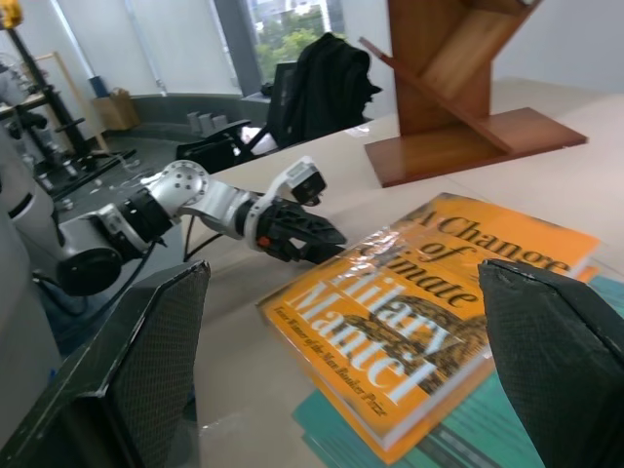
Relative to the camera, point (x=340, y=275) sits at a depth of 313 millimetres.
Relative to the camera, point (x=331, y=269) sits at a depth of 323 millimetres.
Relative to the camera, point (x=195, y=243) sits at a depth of 504 millimetres.
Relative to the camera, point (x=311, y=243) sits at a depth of 375 millimetres.
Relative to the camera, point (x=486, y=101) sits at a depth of 603 millimetres.
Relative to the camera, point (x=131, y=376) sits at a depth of 60 millimetres.
